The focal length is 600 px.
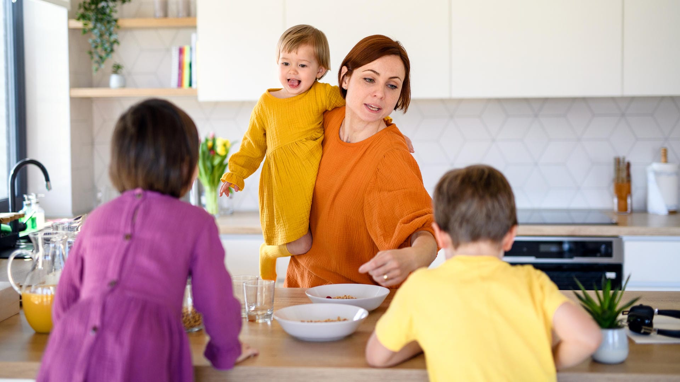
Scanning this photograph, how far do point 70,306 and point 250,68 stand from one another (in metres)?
2.09

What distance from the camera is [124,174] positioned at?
3.64 ft

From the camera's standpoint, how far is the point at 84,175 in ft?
11.5

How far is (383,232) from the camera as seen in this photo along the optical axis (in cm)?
163

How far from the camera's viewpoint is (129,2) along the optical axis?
3352 mm

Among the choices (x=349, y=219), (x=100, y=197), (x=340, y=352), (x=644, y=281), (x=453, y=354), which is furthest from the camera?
(x=100, y=197)

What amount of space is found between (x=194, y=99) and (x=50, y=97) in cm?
77

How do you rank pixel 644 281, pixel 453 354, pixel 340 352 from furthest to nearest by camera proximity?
pixel 644 281 → pixel 340 352 → pixel 453 354

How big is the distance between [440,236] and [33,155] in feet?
9.46

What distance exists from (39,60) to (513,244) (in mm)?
2688

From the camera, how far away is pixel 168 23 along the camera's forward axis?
3246 mm

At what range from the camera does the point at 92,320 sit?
40.2 inches

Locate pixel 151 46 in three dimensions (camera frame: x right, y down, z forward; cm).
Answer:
(-110, -84, 348)

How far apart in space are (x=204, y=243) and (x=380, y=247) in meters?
0.65

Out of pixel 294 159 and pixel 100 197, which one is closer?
pixel 294 159

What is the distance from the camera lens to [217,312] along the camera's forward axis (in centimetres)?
108

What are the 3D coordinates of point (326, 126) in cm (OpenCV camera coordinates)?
(-4, -21, 190)

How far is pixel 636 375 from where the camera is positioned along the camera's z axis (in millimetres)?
1097

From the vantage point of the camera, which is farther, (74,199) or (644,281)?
(74,199)

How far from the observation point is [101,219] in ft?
3.61

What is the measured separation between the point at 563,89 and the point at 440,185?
6.77ft

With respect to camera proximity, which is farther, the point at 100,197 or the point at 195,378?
the point at 100,197

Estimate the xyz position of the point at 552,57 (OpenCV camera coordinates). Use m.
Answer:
(1.03, -0.65, 2.91)
